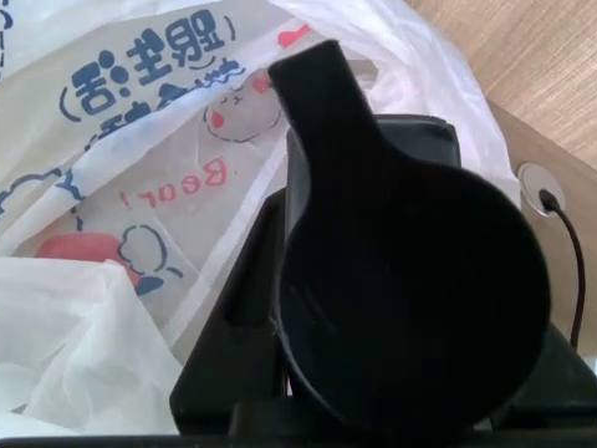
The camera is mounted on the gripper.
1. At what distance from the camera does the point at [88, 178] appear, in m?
0.207
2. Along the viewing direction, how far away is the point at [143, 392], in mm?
187
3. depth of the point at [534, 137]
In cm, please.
40.3
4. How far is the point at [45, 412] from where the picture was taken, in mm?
162
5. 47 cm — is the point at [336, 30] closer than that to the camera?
yes
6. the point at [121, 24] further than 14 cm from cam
yes
